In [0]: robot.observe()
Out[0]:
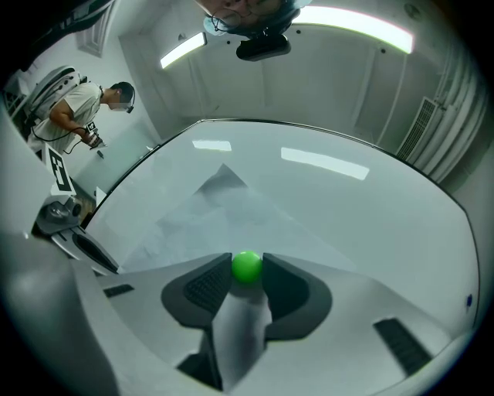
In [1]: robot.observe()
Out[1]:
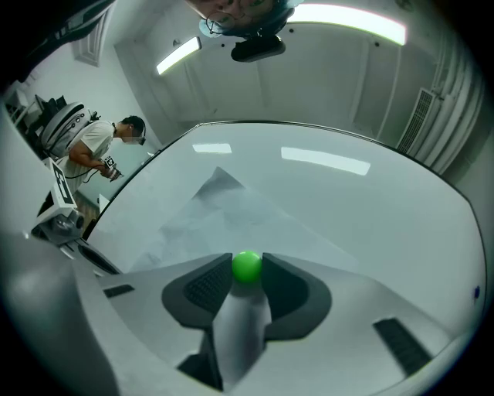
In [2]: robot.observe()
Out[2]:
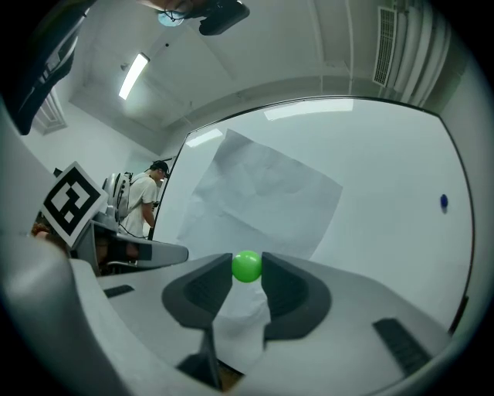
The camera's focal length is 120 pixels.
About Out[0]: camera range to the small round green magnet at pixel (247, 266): 9.9cm.
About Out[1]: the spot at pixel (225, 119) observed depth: 208.4cm.
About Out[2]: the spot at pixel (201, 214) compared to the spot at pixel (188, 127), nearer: The spot at pixel (201, 214).
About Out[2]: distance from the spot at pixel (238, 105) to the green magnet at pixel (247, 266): 247.4cm.
